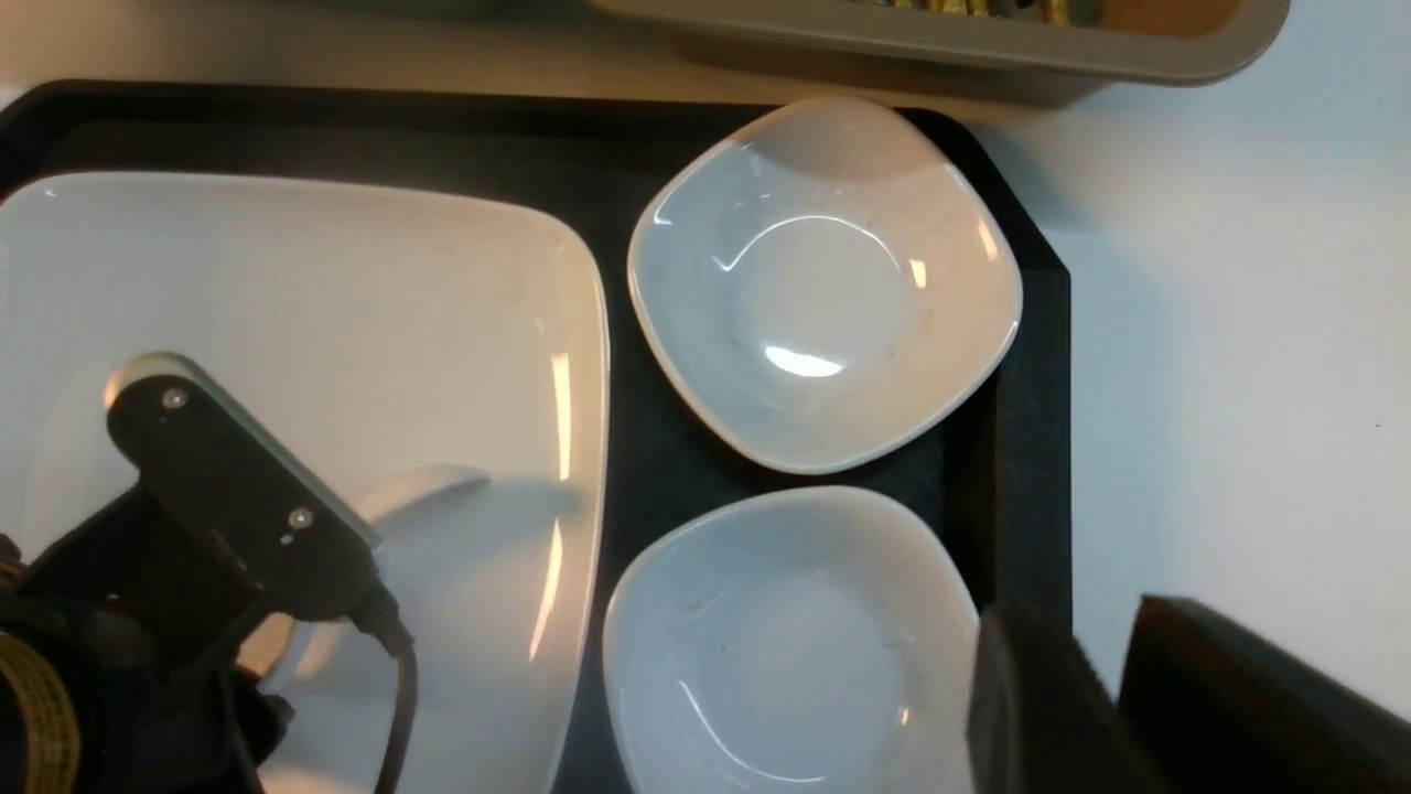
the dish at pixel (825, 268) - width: 5.1 inches.
